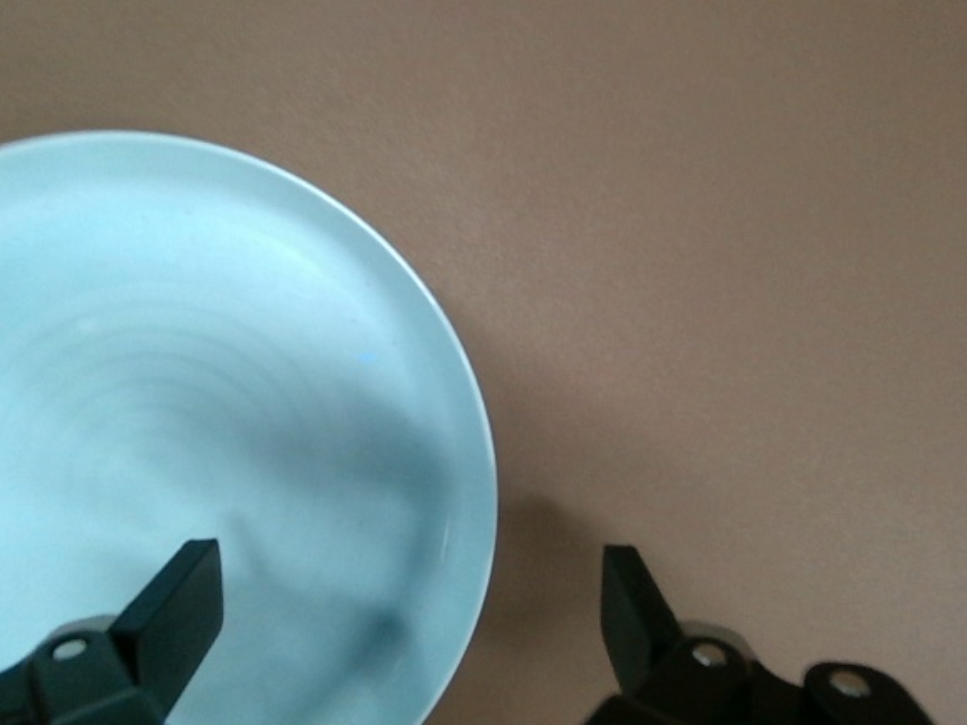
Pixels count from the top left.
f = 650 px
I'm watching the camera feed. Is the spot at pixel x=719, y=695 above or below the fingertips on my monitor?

The spot at pixel x=719, y=695 appears below the fingertips in the camera image.

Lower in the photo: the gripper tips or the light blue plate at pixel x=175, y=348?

In the photo, the gripper tips appear lower than the light blue plate at pixel x=175, y=348.

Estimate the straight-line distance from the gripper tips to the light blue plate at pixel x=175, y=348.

About 87 millimetres from the light blue plate at pixel x=175, y=348.

